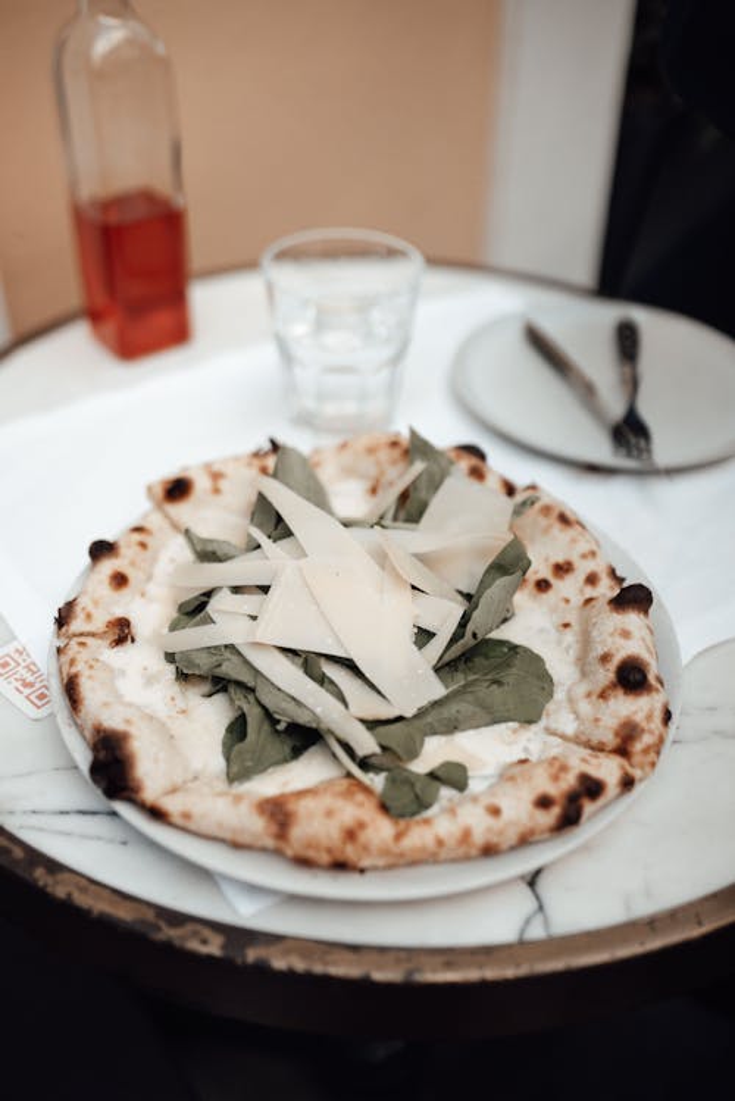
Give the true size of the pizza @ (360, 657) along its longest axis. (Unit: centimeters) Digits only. 27.4
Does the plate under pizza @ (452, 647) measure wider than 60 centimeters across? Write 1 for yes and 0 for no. 0
